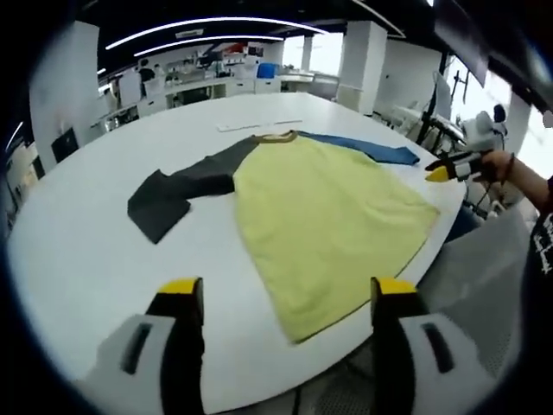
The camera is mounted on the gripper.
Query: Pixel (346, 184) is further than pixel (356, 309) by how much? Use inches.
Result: approximately 6.5 in
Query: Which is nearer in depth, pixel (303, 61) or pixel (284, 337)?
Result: pixel (284, 337)
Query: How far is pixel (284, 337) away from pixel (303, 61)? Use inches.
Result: approximately 254.8 in
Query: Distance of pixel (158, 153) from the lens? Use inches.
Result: approximately 15.9 in
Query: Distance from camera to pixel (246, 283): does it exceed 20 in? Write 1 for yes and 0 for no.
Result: 0
